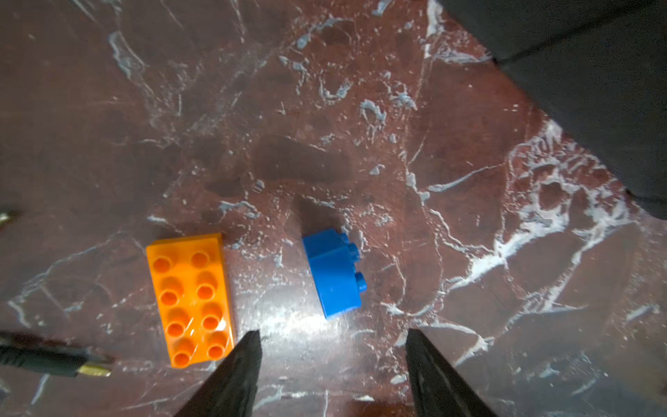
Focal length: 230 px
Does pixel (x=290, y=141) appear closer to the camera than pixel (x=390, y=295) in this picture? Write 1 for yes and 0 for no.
1
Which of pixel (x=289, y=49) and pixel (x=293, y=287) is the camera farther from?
pixel (x=293, y=287)
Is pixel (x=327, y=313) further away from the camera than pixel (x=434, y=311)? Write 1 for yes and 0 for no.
0
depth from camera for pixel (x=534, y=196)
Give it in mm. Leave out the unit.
172
